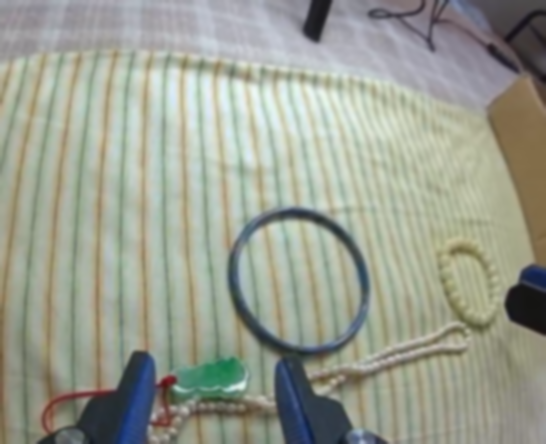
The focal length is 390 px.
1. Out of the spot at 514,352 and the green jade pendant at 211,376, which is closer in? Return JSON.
{"result": "green jade pendant at 211,376"}
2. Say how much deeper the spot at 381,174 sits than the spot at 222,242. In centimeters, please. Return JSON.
{"result_cm": 6.2}
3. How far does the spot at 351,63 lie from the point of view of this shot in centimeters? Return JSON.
{"result_cm": 27.8}
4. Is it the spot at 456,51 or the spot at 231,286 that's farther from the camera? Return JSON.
{"result": "spot at 456,51"}
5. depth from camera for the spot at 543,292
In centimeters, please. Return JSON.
{"result_cm": 14.0}
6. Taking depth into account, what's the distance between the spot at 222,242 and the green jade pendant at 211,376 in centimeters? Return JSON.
{"result_cm": 5.7}
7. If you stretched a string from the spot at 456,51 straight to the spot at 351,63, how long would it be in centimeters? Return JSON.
{"result_cm": 22.4}
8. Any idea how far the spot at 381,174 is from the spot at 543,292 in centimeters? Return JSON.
{"result_cm": 11.8}
